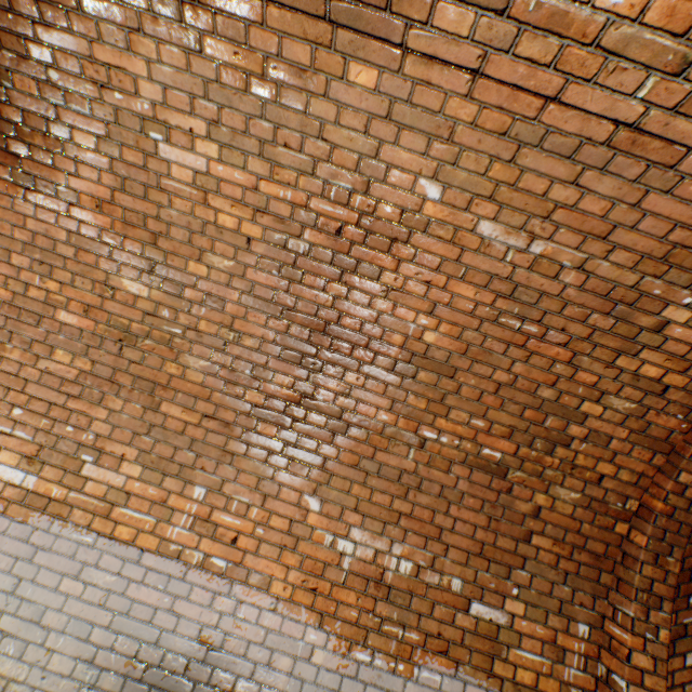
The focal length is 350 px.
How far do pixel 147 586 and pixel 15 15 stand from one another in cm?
328

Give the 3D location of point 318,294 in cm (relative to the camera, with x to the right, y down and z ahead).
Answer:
(-18, -34, 229)

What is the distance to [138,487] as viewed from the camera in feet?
7.80

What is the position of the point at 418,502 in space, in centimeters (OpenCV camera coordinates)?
(52, 112, 247)

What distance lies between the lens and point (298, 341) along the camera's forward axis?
2414 millimetres

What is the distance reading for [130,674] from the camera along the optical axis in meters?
2.09

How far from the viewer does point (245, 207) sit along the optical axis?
6.93ft

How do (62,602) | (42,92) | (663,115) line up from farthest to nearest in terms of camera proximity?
1. (62,602)
2. (42,92)
3. (663,115)

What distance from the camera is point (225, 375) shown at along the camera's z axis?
97.9 inches

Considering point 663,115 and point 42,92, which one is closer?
point 663,115

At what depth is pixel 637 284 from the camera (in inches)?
74.8

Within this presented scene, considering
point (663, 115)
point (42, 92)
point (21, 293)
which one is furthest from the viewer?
point (21, 293)

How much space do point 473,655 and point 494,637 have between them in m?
0.19

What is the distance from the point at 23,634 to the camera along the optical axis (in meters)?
2.09

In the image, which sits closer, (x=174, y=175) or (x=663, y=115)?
(x=663, y=115)

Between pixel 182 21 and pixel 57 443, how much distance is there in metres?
2.63

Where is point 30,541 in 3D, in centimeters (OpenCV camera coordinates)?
(-204, 126, 223)

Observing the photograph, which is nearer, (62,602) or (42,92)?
(42,92)

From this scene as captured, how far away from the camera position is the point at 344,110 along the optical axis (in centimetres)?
168

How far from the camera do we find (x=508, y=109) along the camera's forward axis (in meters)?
1.50

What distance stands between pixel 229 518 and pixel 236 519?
0.04 m

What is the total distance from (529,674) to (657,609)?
94 centimetres

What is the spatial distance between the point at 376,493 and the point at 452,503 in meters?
0.55
